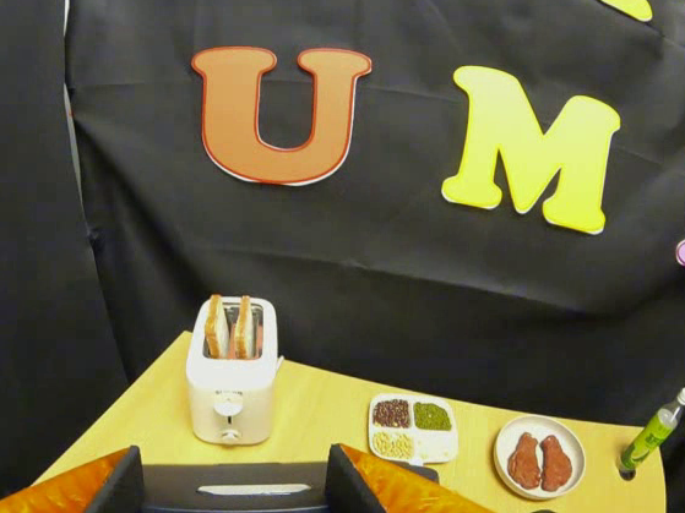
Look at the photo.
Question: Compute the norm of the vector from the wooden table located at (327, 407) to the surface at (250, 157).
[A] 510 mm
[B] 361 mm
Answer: A

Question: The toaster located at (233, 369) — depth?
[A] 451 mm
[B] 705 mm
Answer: A

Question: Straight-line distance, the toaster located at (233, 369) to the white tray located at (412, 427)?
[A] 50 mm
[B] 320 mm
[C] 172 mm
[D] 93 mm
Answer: B

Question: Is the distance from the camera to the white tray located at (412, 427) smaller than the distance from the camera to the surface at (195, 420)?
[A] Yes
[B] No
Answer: B

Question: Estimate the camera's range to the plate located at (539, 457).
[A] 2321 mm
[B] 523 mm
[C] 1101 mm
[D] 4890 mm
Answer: B

